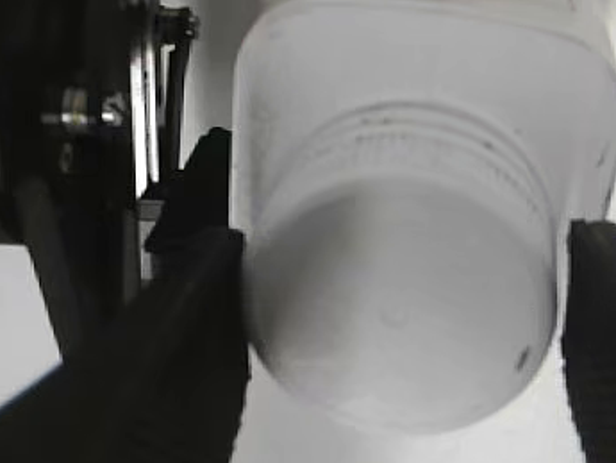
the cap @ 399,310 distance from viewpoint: 107 millimetres.
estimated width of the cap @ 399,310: 38 millimetres.
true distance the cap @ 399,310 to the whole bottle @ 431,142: 21 millimetres.
